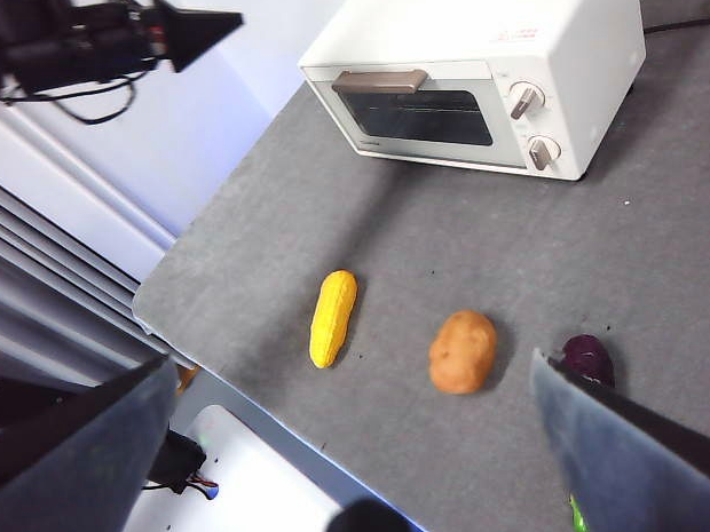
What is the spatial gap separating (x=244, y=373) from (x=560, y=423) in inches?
25.89

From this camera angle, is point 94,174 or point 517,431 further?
point 94,174

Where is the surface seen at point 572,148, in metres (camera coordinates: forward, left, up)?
(0.553, -0.232, 0.127)

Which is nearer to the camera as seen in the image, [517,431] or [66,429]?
[66,429]

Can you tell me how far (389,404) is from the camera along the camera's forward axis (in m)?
0.58

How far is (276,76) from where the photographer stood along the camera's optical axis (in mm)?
1467

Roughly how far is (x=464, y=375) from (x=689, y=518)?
454 millimetres

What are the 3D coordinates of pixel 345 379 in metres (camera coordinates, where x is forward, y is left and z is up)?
(0.626, 0.012, -0.138)

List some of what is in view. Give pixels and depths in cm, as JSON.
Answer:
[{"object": "yellow corn cob", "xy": [331, 319], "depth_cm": 64.5}, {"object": "eggplant", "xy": [588, 358], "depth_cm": 46.1}]

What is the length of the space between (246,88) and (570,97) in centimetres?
130.9

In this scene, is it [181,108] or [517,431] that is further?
[181,108]

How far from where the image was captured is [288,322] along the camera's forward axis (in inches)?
28.57

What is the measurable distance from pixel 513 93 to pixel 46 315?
1.46m

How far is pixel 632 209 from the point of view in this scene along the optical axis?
0.56m

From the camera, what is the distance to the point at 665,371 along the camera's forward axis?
0.46 m

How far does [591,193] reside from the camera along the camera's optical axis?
1.966 feet

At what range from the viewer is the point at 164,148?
1545 millimetres

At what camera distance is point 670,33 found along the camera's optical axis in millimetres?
673
